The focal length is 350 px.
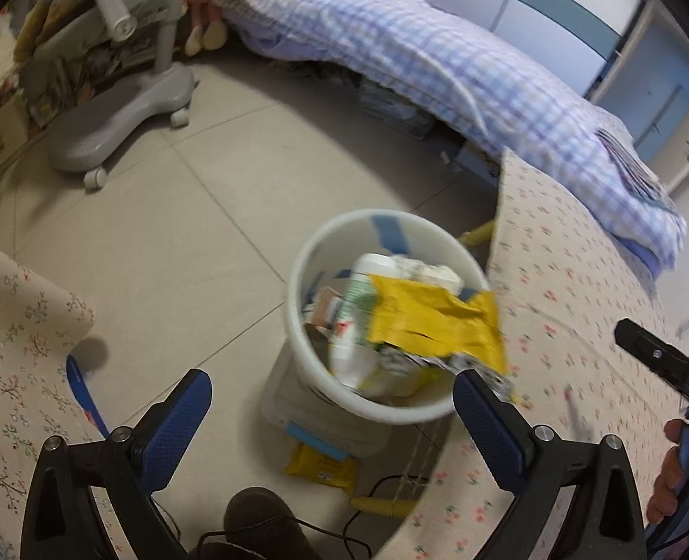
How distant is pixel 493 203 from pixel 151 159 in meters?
1.034

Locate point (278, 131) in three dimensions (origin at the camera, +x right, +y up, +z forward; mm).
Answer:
(-190, 437, 755)

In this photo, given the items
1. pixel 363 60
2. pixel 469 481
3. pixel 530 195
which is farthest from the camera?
pixel 363 60

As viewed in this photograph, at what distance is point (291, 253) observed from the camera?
0.579 meters

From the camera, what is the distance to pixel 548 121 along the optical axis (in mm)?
410

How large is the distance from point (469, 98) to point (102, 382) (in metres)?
0.910

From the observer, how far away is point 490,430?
6.7cm

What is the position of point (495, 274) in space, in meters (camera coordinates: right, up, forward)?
(0.159, 0.007, 0.277)

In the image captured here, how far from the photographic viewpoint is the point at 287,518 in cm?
30.7

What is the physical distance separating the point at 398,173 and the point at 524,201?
47.8 cm

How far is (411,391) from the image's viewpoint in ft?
0.860

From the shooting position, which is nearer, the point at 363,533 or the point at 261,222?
the point at 363,533

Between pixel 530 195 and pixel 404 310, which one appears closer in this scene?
pixel 404 310

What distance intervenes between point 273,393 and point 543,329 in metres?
0.321

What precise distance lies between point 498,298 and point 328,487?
39.6 centimetres

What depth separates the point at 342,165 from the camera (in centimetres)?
73.6

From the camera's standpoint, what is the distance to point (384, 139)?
0.841m

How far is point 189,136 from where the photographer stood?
2.244 feet

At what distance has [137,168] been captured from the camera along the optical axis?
598 mm

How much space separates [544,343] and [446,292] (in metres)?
0.127

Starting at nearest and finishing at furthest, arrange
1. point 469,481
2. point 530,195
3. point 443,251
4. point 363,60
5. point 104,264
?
1. point 469,481
2. point 443,251
3. point 530,195
4. point 104,264
5. point 363,60

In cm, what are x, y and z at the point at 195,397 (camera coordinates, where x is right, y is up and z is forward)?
(-4.8, -3.8, 8.0)

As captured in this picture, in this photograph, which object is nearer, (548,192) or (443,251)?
(443,251)
